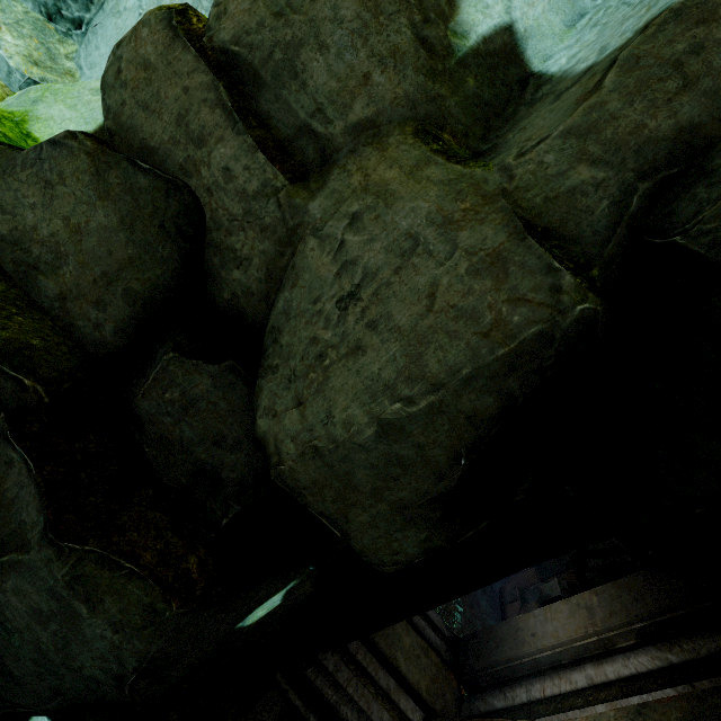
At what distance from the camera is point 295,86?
1.77 meters

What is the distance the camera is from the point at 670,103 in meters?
1.16

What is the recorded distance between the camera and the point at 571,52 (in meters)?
1.60

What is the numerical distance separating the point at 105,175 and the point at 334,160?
1.24 m

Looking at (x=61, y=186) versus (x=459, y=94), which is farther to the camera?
(x=61, y=186)

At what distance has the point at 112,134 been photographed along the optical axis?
200cm

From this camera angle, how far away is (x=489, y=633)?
495cm

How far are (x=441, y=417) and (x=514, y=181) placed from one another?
936 millimetres

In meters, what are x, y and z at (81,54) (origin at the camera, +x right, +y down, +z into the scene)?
(-3.30, -3.62, 4.26)

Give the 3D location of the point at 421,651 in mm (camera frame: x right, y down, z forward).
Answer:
(792, 3755, 4648)

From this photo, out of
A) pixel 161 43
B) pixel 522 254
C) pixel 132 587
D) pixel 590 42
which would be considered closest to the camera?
pixel 522 254

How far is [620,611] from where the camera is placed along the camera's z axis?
403cm

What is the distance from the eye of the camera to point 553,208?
1.30 meters

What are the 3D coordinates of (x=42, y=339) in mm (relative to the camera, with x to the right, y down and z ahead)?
(-1649, -108, 1868)

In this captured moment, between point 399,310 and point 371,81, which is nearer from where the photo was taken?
point 399,310

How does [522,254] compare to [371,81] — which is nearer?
[522,254]

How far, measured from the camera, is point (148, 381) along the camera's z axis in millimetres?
2018

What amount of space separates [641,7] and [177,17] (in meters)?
2.13

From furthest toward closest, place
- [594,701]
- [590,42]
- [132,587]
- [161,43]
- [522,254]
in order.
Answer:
1. [594,701]
2. [161,43]
3. [132,587]
4. [590,42]
5. [522,254]

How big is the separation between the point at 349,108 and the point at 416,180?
56cm

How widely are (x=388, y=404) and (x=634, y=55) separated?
148cm

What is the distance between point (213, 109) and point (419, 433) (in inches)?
73.6

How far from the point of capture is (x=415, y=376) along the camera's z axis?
1.39 metres
